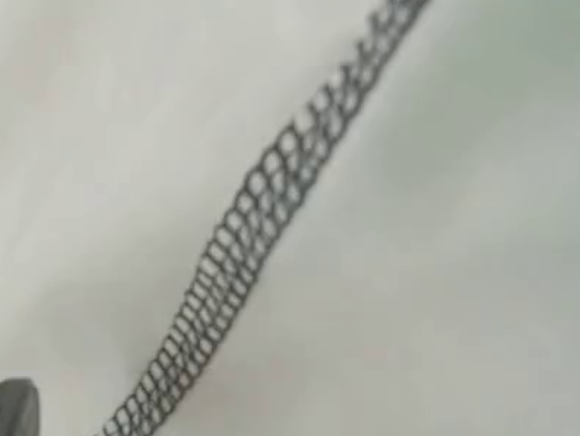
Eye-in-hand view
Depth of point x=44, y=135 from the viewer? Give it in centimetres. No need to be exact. Roughly 14 cm.
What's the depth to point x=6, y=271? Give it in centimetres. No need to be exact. Roughly 13 cm.
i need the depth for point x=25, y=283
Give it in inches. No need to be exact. Roughly 5 in.
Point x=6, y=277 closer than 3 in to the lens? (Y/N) N.
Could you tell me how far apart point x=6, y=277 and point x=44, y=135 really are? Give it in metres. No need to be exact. Roughly 0.03 m.
